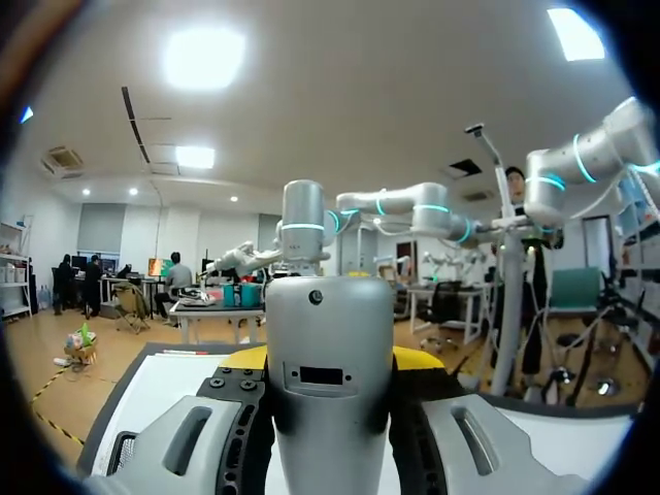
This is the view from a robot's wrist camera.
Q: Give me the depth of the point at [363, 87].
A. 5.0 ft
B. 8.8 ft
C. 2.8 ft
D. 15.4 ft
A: A
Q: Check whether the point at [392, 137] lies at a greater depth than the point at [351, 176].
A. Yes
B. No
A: B
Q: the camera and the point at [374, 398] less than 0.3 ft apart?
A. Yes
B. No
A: A
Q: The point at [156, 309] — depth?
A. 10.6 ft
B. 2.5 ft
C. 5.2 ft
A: A
